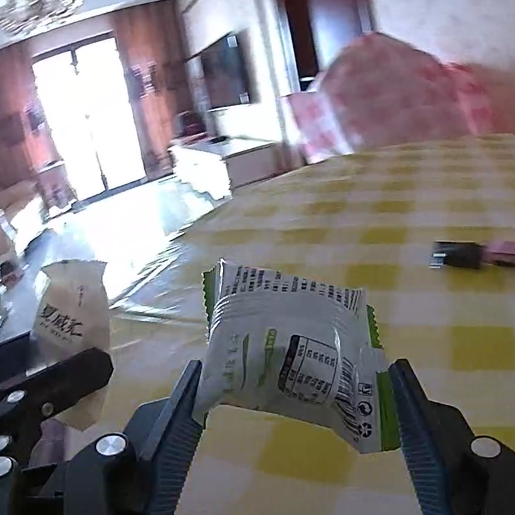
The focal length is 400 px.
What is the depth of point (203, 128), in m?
4.92
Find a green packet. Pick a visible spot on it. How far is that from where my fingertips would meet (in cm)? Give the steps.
Where the fingertips would meet: at (301, 380), depth ≈ 12.9 cm
Green packet: at (294, 347), depth ≈ 11.0 cm
Forward = object depth − fingertip depth = 11.0 − 12.9 = -1.9 cm
Right of the fingertips ≈ -0.2 cm
Down from the fingertips ≈ -1.5 cm
Straight-line distance = √(forward² + right² + down²) = √((-1.9)² + (-0.2)² + (-1.5)²) = 2.4 cm
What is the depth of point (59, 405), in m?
0.13
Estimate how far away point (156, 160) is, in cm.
508.1
